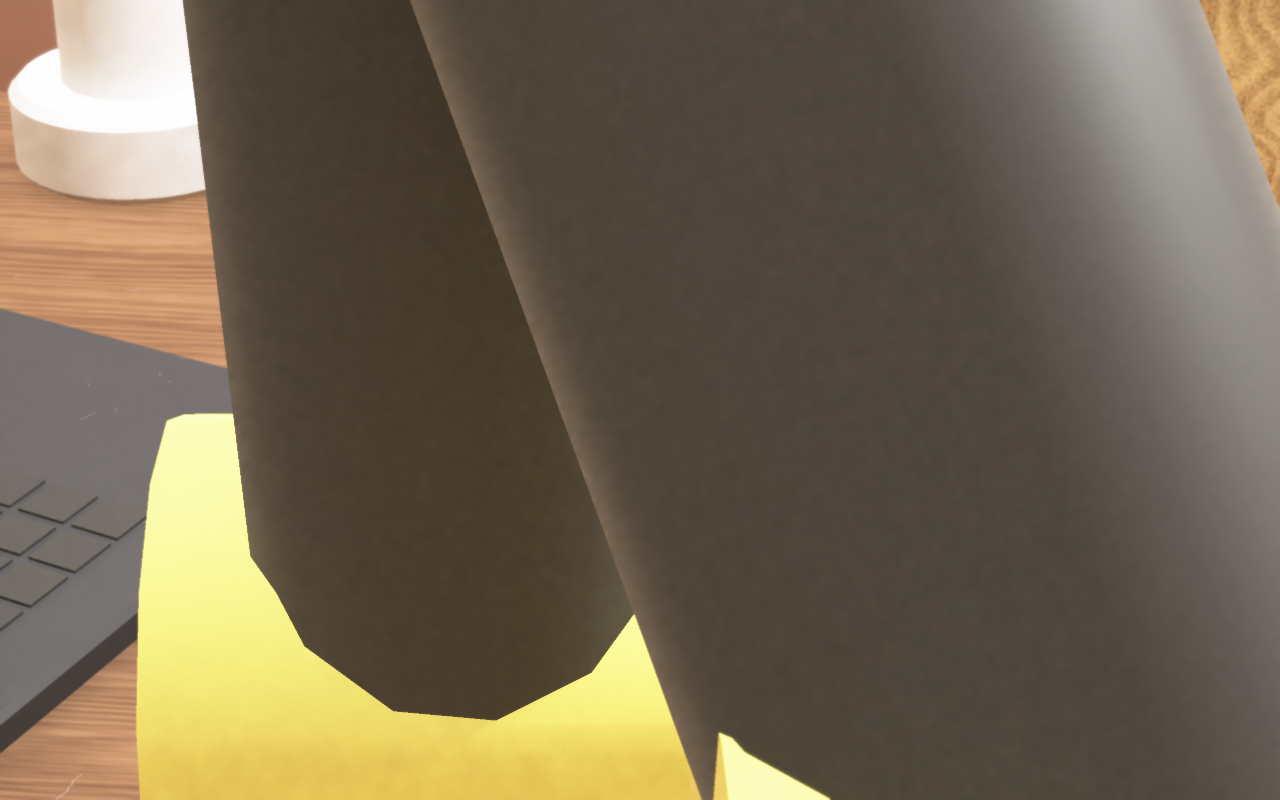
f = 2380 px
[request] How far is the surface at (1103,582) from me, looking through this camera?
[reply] about 21.3cm
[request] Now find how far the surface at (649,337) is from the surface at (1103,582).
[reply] about 4.8cm
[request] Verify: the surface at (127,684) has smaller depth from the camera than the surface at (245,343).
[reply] no
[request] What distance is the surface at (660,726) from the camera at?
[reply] about 40.1cm
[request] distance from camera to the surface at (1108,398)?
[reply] about 21.5cm
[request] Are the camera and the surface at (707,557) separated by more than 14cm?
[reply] yes
